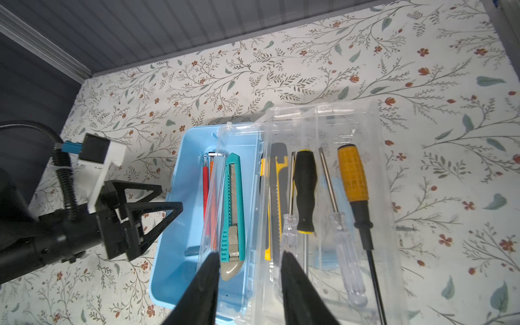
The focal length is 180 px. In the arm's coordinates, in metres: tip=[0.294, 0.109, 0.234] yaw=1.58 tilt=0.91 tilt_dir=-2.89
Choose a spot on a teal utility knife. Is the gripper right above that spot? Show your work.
Teal utility knife: pixel (233, 228)
Going straight down, the gripper lands at: (290, 248)
Error right in the image: about -0.064 m
Error up in the image: about 0.025 m
Image right, in the arm's axes = (cos(yaw), sin(yaw)) = (cos(1.58), sin(1.58)) = (-0.009, 1.000)
Image up, in the arm's axes = (-sin(yaw), cos(yaw)) = (-1.000, -0.009)
Move = error right * image right + error up * image up = -0.064 * (-0.009, 1.000) + 0.025 * (-1.000, -0.009) = (-0.024, -0.064) m
New position = tip + move = (0.294, 0.109) + (-0.024, -0.064) = (0.270, 0.045) m
Length of the move = sqrt((-0.024)^2 + (-0.064)^2) = 0.068 m
Lined up (within 0.02 m)? 0.068 >= 0.02, so no
